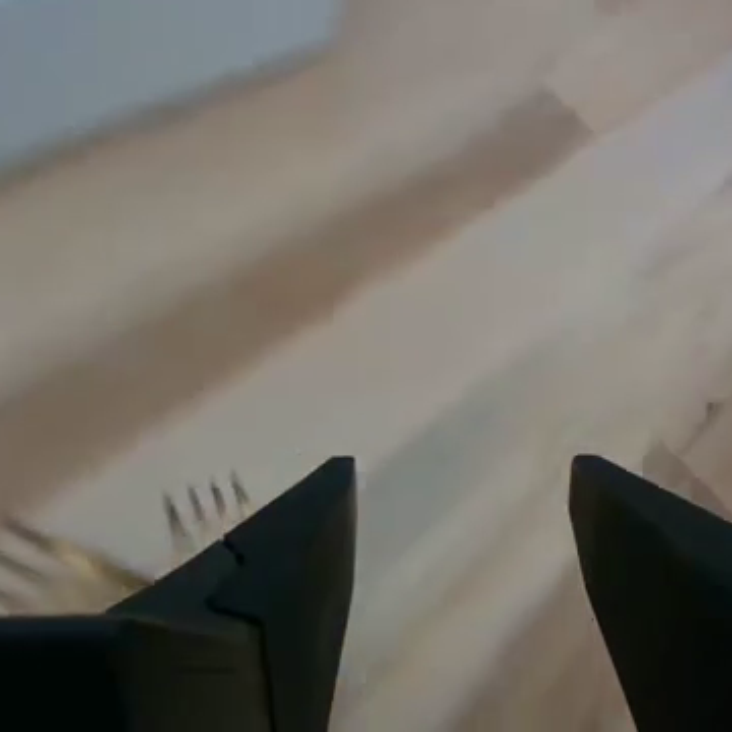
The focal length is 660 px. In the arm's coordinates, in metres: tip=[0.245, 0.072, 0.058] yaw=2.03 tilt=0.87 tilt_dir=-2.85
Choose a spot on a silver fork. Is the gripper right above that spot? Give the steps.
Silver fork: pixel (29, 572)
Going straight down, the gripper lands at: (396, 572)
Error right in the picture ≈ -0.086 m
Error up in the picture ≈ -0.004 m
Picture right, in the arm's axes = (cos(yaw), sin(yaw)) = (cos(2.03), sin(2.03)) = (-0.443, 0.896)
Picture up, in the arm's axes = (-sin(yaw), cos(yaw)) = (-0.896, -0.443)
Move = error right · picture right + error up · picture up = -0.086 · (-0.443, 0.896) + (-0.004) · (-0.896, -0.443) = (0.042, -0.075) m
Target = tip + move = (0.245, 0.072) + (0.042, -0.075) = (0.287, -0.003) m
Length of the move = √(0.042² + (-0.075)²) = 0.086 m
Lined up (within 0.02 m)? 0.086 ≥ 0.02, so no
